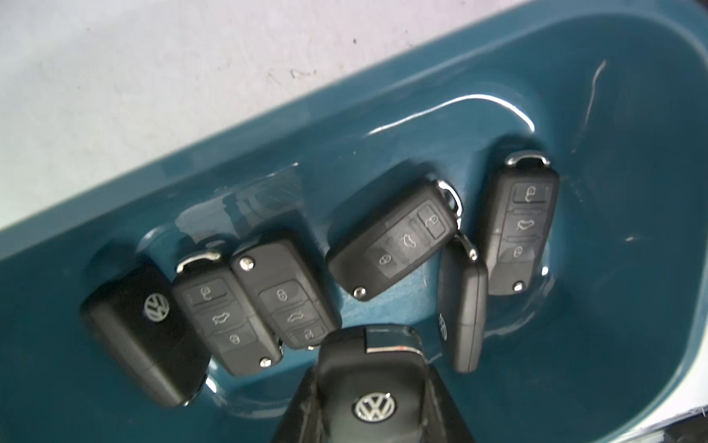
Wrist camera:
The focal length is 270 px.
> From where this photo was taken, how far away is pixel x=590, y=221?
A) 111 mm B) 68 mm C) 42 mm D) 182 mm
A) 111 mm
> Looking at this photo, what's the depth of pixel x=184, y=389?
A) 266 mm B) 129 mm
B) 129 mm
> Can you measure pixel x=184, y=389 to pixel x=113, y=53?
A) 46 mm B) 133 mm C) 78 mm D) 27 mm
B) 133 mm
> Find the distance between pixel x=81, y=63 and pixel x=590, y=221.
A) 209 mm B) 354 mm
A) 209 mm
